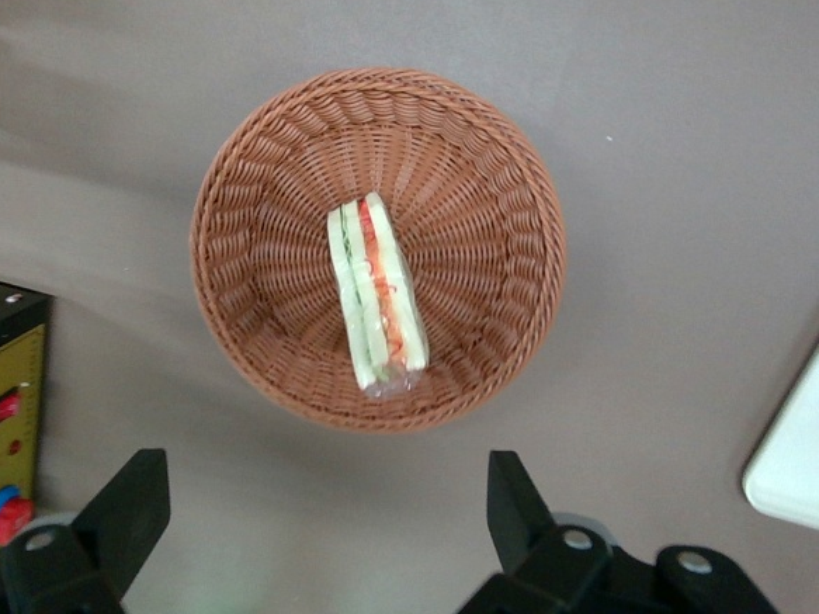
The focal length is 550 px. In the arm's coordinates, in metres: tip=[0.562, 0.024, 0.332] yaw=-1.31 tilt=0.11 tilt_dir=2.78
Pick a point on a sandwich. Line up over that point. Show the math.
Sandwich: pixel (375, 291)
Where the gripper would land: (376, 270)
Gap right in the picture: about 0.000 m
Gap up in the picture: about -0.013 m
Picture right, in the arm's axes = (cos(yaw), sin(yaw)) = (cos(-1.31), sin(-1.31)) = (0.258, -0.966)
Picture up, in the arm's axes = (-sin(yaw), cos(yaw)) = (0.966, 0.258)
Move = gap right * picture right + gap up * picture up = 0.000 * (0.258, -0.966) + (-0.013) * (0.966, 0.258) = (-0.013, -0.003) m
New position = tip + move = (0.562, 0.024) + (-0.013, -0.003) = (0.549, 0.021) m
Length of the move = sqrt((-0.013)^2 + (-0.003)^2) = 0.013 m
Already lined up (within 0.02 m)? 0.013 < 0.02, so yes
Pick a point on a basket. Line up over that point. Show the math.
Basket: pixel (482, 177)
Where the gripper would land: (376, 270)
Gap right in the picture: about 0.084 m
Gap up in the picture: about 0.062 m
Picture right, in the arm's axes = (cos(yaw), sin(yaw)) = (cos(-1.31), sin(-1.31)) = (0.258, -0.966)
Picture up, in the arm's axes = (-sin(yaw), cos(yaw)) = (0.966, 0.258)
Move = gap right * picture right + gap up * picture up = 0.084 * (0.258, -0.966) + 0.062 * (0.966, 0.258) = (0.082, -0.065) m
New position = tip + move = (0.562, 0.024) + (0.082, -0.065) = (0.644, -0.041) m
Length of the move = sqrt(0.082^2 + (-0.065)^2) = 0.105 m
Already lined up (within 0.02 m)? 0.105 >= 0.02, so no
